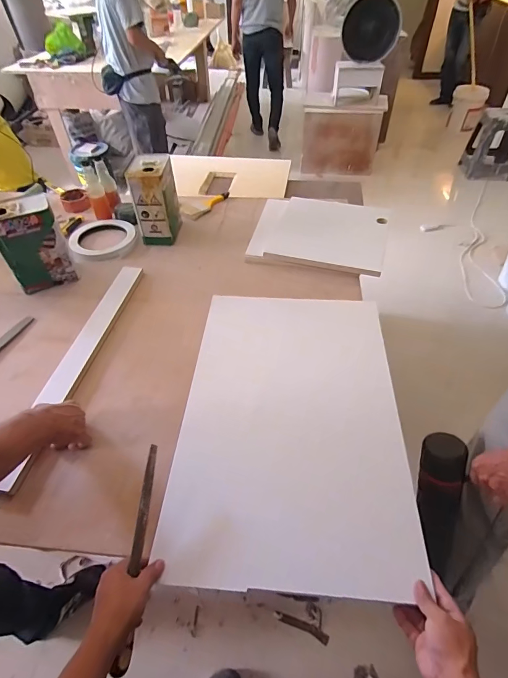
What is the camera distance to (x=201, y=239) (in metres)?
1.23

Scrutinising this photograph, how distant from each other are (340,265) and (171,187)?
57.1cm

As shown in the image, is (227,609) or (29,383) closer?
(29,383)

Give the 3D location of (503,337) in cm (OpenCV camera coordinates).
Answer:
(138.9, -0.9, 207.2)

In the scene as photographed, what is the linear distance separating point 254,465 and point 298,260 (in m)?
0.66

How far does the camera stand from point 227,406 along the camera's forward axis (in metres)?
0.76

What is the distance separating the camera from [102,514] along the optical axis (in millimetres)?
645

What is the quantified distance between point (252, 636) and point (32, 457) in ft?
3.05

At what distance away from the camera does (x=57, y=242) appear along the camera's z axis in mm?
1003

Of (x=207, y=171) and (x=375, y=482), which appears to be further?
(x=207, y=171)

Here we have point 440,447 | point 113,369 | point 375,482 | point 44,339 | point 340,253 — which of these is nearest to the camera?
point 375,482

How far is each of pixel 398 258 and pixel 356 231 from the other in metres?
1.49

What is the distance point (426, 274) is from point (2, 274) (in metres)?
2.28

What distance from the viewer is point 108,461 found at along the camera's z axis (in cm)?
71.2

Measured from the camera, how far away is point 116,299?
101.1cm

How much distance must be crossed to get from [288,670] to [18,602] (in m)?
0.79

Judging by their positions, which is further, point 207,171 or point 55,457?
point 207,171

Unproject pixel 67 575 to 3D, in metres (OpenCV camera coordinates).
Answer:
(-0.632, 0.799, 1.260)

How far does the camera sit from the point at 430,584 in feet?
1.82

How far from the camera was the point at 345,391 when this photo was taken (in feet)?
2.55

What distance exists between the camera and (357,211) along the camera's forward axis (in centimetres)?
123.0

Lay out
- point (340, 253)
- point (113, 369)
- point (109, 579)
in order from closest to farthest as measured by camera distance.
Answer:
point (109, 579), point (113, 369), point (340, 253)

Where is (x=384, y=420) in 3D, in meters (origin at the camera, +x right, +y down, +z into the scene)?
(0.257, 0.160, 0.732)
